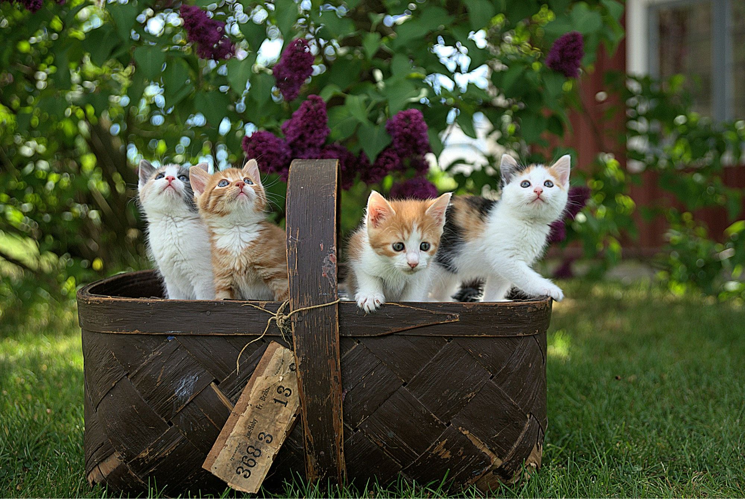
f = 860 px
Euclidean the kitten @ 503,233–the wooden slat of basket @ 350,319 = 19 centimeters
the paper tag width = 5 centimeters
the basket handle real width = 4 centimeters
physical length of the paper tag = 12 centimeters
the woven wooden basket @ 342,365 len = 39 centimeters
